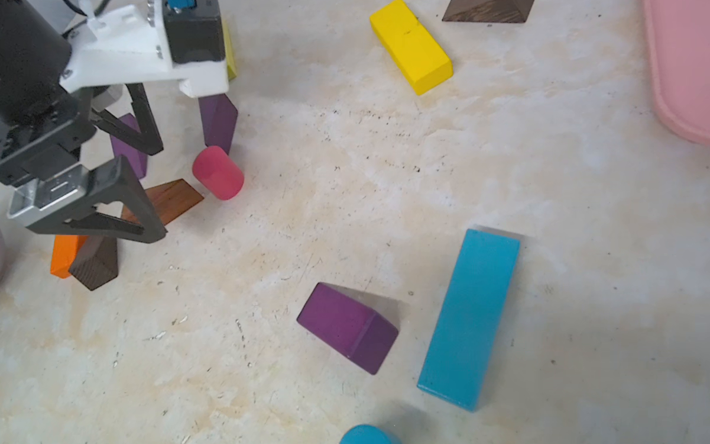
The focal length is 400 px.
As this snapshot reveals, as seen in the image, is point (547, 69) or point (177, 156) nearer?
point (547, 69)

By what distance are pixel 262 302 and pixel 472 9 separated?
0.257m

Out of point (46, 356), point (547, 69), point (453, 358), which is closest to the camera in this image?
point (453, 358)

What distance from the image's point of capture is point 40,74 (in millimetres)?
204

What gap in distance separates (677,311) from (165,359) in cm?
30.6

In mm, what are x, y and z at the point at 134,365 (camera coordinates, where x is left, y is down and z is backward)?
(165, 100, -282)

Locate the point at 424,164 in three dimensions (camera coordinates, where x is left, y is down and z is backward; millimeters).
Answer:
(-47, -36, -280)

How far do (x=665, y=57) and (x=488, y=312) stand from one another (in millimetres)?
187

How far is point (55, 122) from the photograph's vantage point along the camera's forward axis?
0.209 meters

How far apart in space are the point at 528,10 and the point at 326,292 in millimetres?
243

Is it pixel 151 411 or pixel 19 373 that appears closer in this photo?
pixel 151 411

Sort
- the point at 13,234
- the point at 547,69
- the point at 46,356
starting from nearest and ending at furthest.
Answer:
the point at 547,69 < the point at 46,356 < the point at 13,234

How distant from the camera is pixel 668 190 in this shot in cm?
22.6

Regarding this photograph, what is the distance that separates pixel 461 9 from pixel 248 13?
0.233 meters

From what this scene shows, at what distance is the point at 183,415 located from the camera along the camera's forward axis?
25.3 centimetres

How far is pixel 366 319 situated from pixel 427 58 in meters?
0.187

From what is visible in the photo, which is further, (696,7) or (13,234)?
(13,234)

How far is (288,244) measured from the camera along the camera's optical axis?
11.27 inches

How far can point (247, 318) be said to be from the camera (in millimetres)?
270

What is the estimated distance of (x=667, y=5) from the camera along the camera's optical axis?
0.275 m

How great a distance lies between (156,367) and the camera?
0.903ft

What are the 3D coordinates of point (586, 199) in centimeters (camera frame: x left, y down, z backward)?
(-13.1, -1.1, -23.8)

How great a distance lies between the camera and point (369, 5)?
14.57 inches
